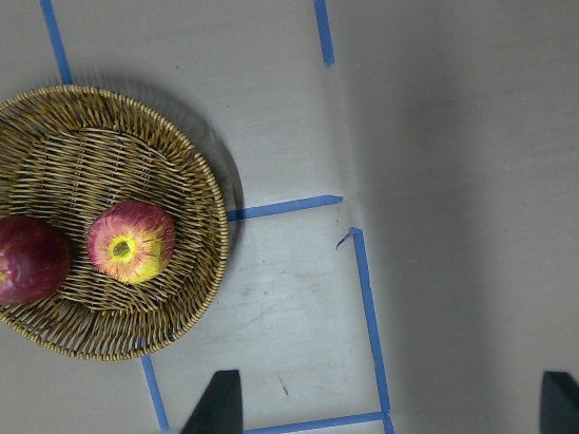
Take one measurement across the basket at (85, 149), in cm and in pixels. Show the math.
Physical span ≈ 24.6 cm
Edge pixels: (114, 93), (114, 359)
Apparent span = 359 − 93 = 266 px
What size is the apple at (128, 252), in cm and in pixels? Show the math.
Physical span ≈ 7.0 cm
Edge pixels: (121, 281), (141, 201)
Apparent span = √((141 − 121)² + (281 − 201)²) = 82 px
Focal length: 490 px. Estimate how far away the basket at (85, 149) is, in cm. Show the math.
Depth = focal length × physical span ÷ apparent span = 490 × 24.6 ÷ 266 = 45.3 cm
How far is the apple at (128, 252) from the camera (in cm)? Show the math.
Depth = focal length × physical span ÷ apparent span = 490 × 7.0 ÷ 82 = 41.8 cm
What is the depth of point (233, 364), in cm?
49.8
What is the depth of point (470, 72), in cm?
43.6
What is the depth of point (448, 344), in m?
0.492
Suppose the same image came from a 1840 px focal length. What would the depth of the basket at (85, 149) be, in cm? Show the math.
Depth = focal length × physical span ÷ apparent span = 1840 × 24.6 ÷ 266 = 170.2 cm
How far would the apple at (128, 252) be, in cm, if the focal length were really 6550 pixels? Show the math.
Depth = focal length × physical span ÷ apparent span = 6550 × 7.0 ÷ 82 = 559.1 cm
